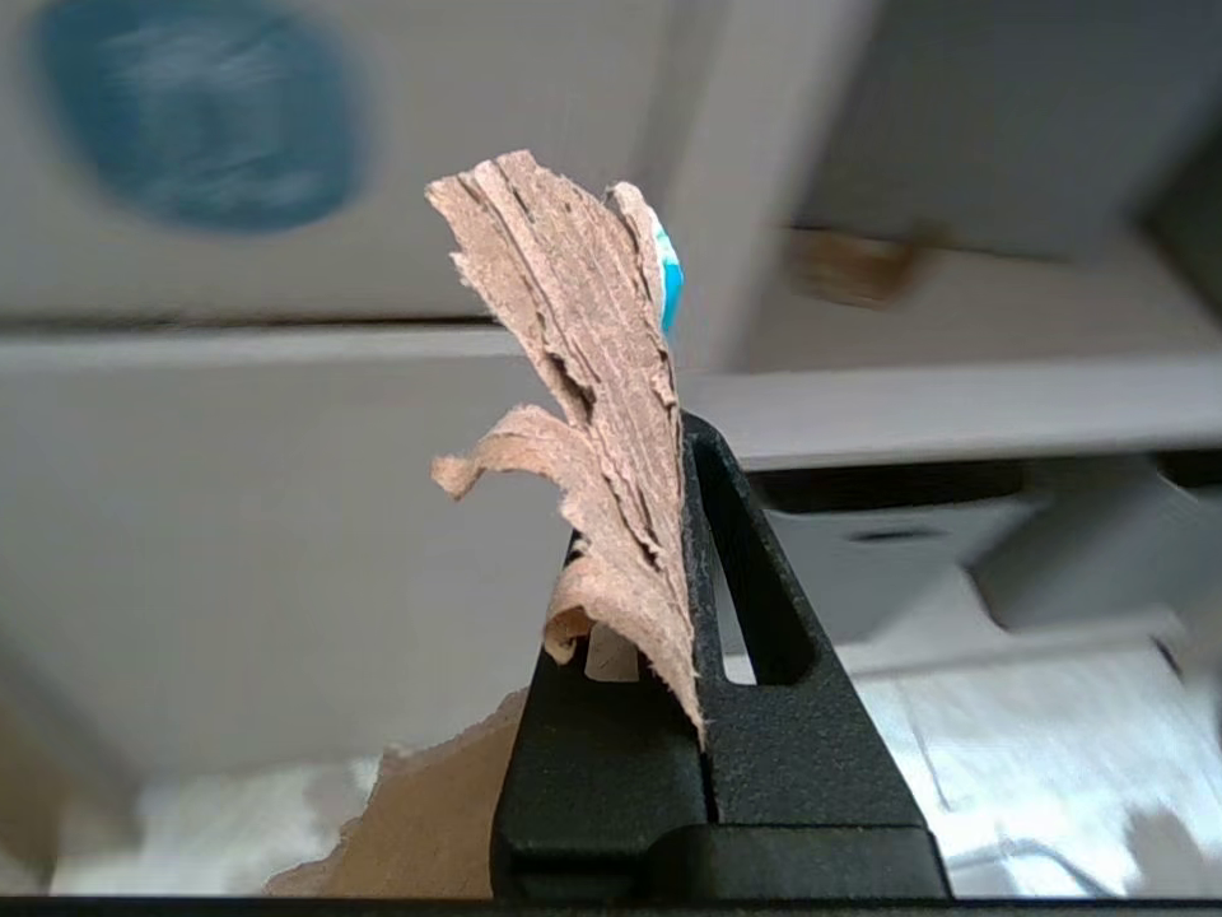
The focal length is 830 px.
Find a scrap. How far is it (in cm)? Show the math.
Location: (848, 266)
Opposite edges: (787, 266), (919, 271)
Size in the image = √((919 - 787)² + (271 - 266)²) = 132 px
Actual size ≈ 10.2 cm
Distance = focal length · actual size / size in the image = 830 · 10.2 / 132 = 64.1 cm
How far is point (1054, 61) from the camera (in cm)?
50.6
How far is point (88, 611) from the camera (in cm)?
50.4
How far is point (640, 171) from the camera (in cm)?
30.9
